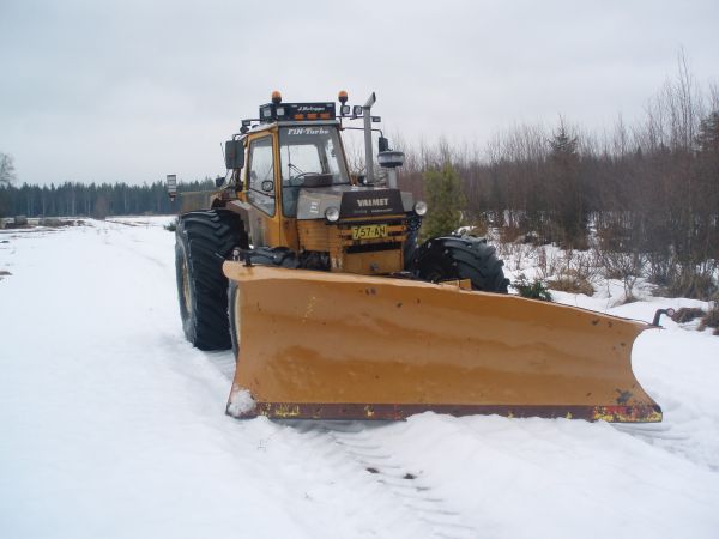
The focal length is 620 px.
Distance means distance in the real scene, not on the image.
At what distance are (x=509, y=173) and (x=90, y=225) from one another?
3950cm

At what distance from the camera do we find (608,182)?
13008 millimetres

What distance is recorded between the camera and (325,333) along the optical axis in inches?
161

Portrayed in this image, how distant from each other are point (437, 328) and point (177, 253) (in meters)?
4.09

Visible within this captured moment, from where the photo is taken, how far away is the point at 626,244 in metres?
10.5

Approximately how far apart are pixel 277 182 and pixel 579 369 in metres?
3.14

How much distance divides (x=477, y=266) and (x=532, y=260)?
858cm

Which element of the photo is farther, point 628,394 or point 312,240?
point 312,240

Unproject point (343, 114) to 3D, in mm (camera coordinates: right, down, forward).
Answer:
(-165, -1582, 6293)

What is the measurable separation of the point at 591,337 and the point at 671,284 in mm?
6027

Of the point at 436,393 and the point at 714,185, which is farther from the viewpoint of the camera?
the point at 714,185

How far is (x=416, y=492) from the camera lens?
10.9ft

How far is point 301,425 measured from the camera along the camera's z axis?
427 cm

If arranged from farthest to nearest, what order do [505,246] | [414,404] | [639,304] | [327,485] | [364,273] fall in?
[505,246] > [639,304] > [364,273] > [414,404] > [327,485]

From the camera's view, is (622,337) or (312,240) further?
(312,240)

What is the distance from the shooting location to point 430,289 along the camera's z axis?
13.3 ft

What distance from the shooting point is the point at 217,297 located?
6141 millimetres

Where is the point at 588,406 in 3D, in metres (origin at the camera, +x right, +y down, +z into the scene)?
(1.54, 0.92, 4.13)

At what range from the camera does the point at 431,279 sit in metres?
5.72

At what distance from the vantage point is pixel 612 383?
4188 mm

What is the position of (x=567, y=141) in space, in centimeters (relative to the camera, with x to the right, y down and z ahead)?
(573, -352, 1703)

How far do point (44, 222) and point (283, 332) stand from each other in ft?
188

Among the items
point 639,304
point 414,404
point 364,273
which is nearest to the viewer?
point 414,404
